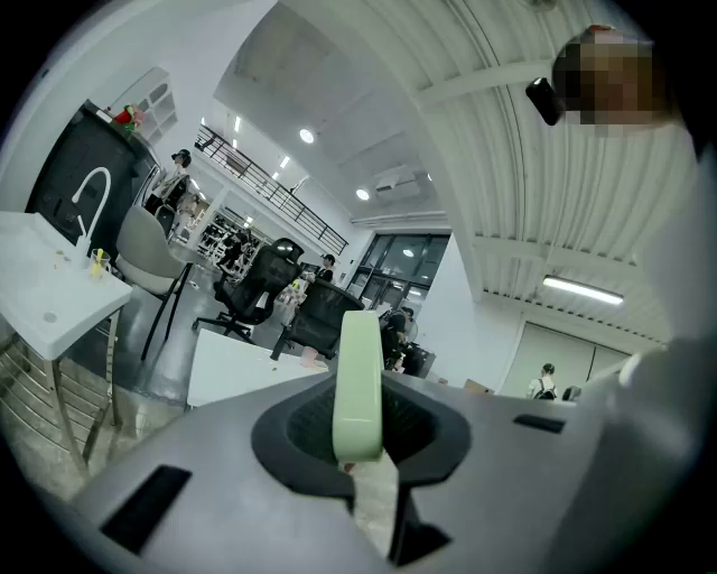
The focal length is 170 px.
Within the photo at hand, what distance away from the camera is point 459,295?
375.4 cm

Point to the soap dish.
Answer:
(360, 386)

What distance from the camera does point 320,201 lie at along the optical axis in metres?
6.547

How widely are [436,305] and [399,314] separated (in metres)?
1.885

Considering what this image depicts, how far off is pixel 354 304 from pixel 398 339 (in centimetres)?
154.6

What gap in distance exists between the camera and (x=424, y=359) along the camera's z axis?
292.8cm

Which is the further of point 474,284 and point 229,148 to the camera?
point 229,148

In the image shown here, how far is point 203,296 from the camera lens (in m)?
1.940

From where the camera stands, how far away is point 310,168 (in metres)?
5.640

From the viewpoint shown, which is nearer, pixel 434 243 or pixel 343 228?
pixel 434 243

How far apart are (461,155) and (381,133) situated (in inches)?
169.18

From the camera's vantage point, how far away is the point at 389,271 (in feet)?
19.747

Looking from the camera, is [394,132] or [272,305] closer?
[272,305]

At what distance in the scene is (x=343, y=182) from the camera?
6509 millimetres

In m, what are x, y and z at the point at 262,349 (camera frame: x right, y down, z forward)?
(-0.473, 0.321, 0.759)

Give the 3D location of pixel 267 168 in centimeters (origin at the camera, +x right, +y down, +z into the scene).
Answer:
(-336.4, -441.3, 517.1)

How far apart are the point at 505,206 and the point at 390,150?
177.43 inches

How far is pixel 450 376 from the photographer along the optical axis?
3085 mm
